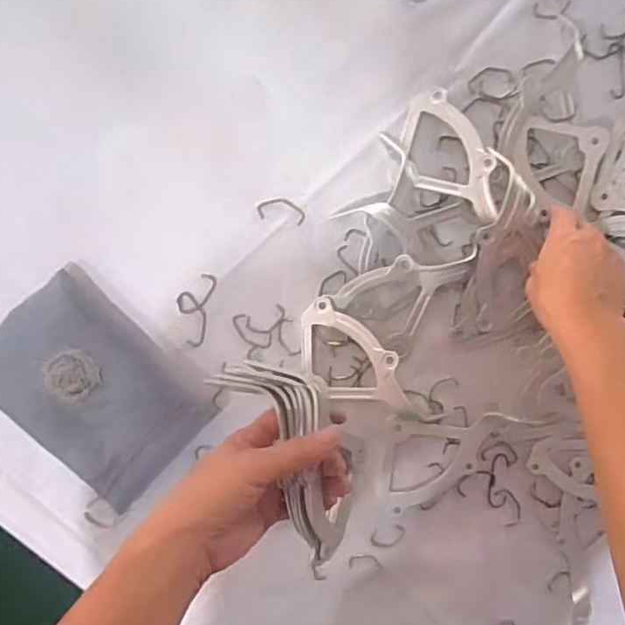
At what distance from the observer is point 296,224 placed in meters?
0.514

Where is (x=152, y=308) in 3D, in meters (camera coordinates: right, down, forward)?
(-0.130, -0.001, 0.507)

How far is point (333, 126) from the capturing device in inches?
20.37

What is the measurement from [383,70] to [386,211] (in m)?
0.126

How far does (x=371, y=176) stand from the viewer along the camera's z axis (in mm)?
519

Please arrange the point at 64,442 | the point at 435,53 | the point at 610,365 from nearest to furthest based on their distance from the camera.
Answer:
1. the point at 610,365
2. the point at 64,442
3. the point at 435,53

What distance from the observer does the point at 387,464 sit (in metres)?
0.504

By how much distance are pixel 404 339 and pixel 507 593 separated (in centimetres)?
25.6

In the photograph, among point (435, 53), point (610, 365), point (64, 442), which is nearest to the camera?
point (610, 365)

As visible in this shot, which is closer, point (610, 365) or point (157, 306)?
point (610, 365)

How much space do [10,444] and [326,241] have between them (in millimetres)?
307

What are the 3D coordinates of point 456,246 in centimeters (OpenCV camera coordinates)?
(12.9, -5.6, 51.4)

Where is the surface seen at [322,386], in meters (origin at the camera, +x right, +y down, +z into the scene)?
(0.010, 0.065, 0.501)

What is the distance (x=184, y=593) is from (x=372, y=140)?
381 millimetres

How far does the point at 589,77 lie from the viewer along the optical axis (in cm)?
52.6

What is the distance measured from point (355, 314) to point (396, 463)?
0.447ft

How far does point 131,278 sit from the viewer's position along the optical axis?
0.513 m

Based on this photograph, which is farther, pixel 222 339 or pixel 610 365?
pixel 222 339

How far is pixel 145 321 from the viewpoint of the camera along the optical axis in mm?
503

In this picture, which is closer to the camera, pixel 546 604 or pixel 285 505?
pixel 285 505

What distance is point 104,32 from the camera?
0.534 m

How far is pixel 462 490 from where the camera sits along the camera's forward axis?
0.502 meters

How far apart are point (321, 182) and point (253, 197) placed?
5.9cm
